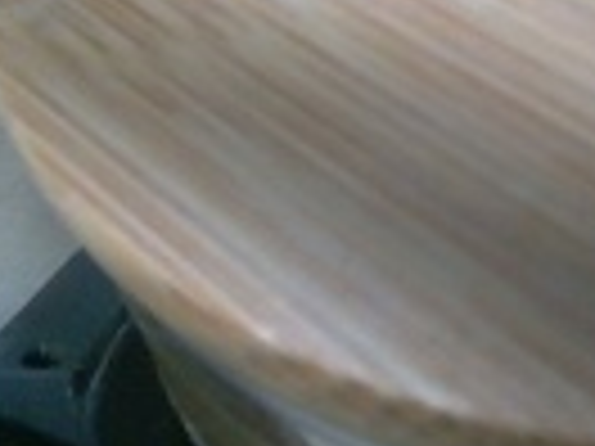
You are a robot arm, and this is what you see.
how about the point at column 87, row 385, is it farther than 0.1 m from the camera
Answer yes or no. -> no
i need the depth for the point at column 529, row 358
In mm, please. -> 33 mm
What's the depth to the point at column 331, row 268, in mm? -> 36 mm
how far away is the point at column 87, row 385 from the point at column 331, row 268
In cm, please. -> 4.0 cm
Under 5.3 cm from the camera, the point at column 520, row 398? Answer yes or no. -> yes
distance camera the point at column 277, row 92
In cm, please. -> 4.0 cm
